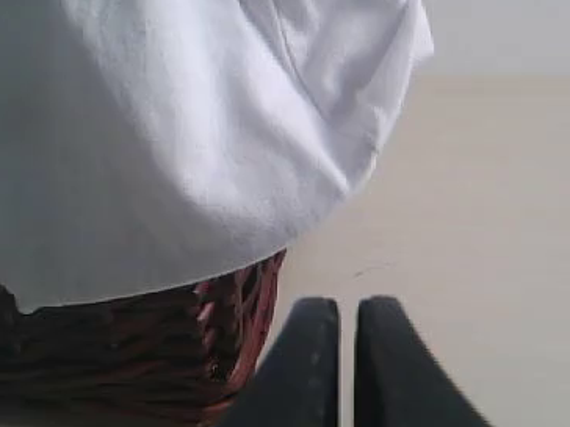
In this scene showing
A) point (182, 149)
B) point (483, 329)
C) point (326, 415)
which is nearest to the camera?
point (326, 415)

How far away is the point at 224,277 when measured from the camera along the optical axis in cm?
33.1

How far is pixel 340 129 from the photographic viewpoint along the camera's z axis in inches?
10.29

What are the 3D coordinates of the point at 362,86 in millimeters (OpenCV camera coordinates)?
(27, -44, 262)

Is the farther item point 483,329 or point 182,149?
point 483,329

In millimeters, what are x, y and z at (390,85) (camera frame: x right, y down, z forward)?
(36, -44, 261)

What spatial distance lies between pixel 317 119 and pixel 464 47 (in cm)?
46.1

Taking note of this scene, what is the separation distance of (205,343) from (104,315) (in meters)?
0.043

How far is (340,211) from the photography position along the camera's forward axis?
0.512 meters

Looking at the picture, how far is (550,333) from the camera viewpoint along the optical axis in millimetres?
401

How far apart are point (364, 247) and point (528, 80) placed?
0.286 m

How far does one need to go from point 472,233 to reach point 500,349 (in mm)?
102

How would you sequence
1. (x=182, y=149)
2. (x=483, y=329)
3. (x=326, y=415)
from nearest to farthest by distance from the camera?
(x=326, y=415) → (x=182, y=149) → (x=483, y=329)

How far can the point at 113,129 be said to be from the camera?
22.8cm

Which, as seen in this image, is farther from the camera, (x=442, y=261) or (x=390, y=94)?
(x=442, y=261)

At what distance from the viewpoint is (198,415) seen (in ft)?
1.197

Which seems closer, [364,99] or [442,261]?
[364,99]

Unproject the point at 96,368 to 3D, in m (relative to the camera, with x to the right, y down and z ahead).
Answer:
(-0.082, 0.067, 0.354)

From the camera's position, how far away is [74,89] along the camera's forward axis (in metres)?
0.227

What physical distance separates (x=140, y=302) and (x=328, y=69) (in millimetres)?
127

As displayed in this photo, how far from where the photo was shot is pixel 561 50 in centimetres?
66.4

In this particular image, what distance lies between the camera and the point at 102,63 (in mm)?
219

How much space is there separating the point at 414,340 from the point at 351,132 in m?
0.166
